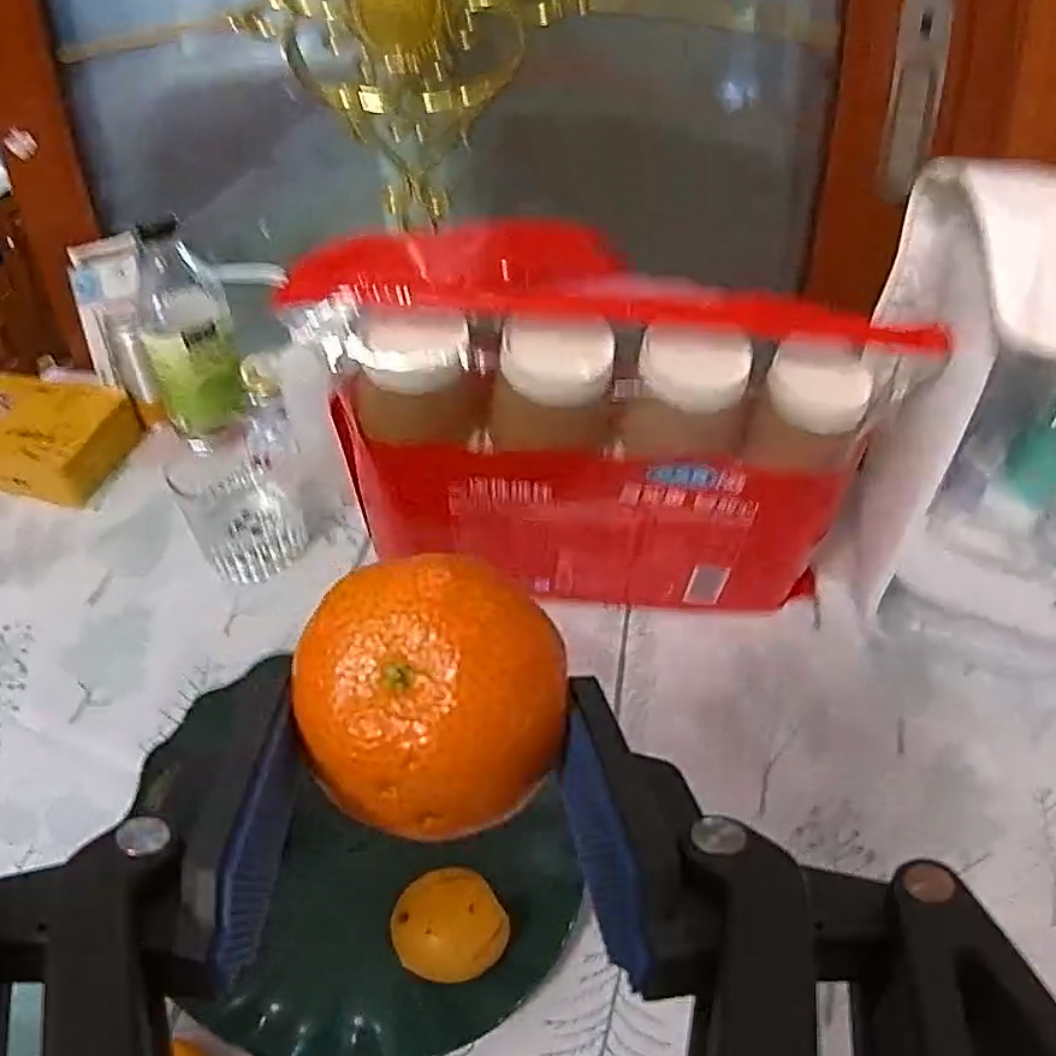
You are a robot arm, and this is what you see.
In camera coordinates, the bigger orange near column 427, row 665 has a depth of 0.106 m.
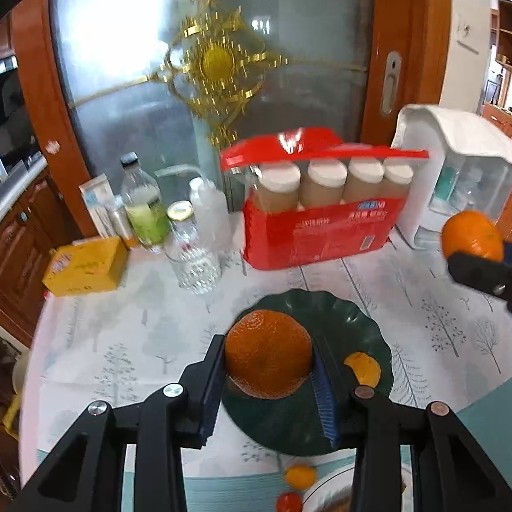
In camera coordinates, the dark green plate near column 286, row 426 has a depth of 0.286 m.
